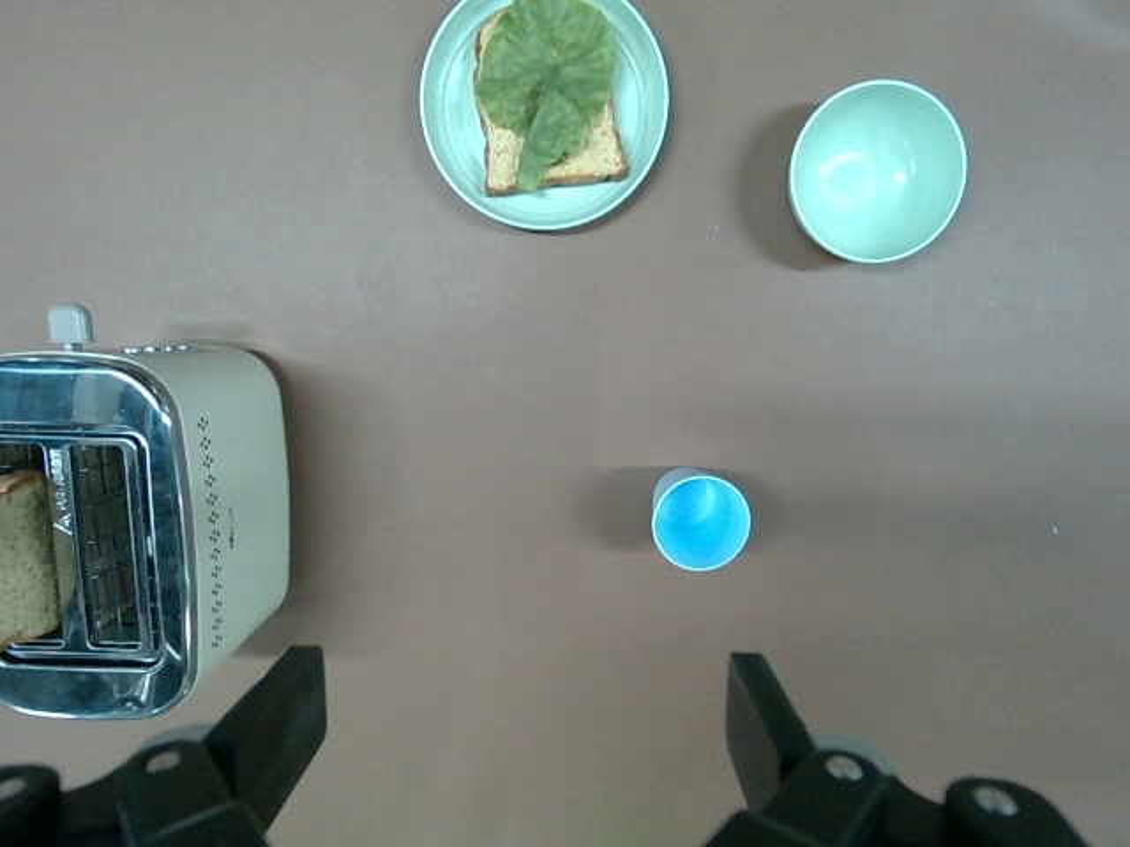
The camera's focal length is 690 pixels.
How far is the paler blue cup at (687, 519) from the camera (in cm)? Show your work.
Actual size ~ 8.1 cm
Edges: (652, 519), (751, 519)
Apparent size = 751 - 652 = 99 px
Depth = focal length * actual size / apparent size = 690 * 8.1 / 99 = 56.5 cm
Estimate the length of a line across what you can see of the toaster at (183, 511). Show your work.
Actual size ~ 17.6 cm
Edges: (50, 511), (288, 511)
Apparent size = 288 - 50 = 238 px
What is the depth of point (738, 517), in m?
0.544
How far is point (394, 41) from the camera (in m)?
0.561
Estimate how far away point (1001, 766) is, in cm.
65.5
